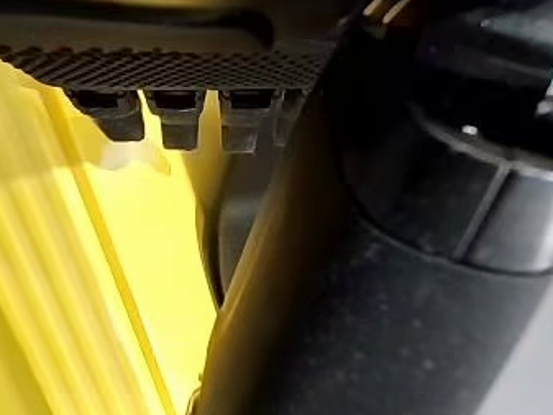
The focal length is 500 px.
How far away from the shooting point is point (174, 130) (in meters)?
0.154

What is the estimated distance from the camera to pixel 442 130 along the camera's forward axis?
57 mm

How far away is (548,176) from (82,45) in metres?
0.058

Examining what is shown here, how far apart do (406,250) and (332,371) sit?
0.066ft

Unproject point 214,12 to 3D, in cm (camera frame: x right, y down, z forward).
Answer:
(-0.7, -2.2, 5.5)

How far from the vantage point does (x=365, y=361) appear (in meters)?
0.068

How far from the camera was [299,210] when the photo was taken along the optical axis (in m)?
0.066

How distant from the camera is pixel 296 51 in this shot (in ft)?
0.222

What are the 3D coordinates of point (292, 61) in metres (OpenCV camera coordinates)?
(0.002, -0.021, 0.072)

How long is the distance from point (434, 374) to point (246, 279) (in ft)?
0.091

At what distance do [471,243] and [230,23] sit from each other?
0.124ft

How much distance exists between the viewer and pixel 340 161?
62 millimetres

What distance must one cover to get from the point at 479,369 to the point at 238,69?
0.174 feet

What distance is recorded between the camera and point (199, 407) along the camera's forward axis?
3.31 inches

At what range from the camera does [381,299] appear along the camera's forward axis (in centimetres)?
6.4

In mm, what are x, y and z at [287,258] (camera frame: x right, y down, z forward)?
(1, 7, 67)

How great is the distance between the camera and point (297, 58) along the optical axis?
0.231ft

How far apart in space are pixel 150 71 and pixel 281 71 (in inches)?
0.86
